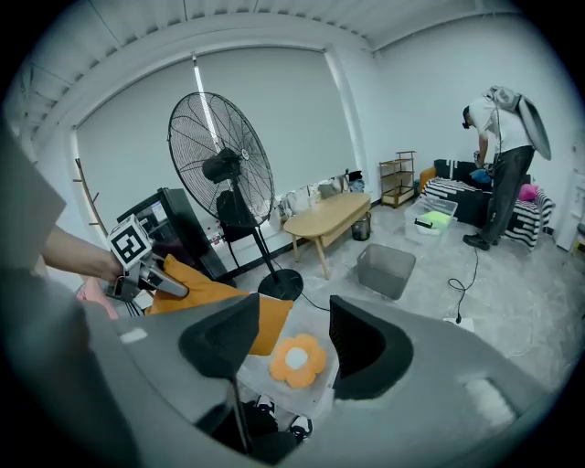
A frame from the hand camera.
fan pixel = (219, 174)
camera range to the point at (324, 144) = 1538 mm.
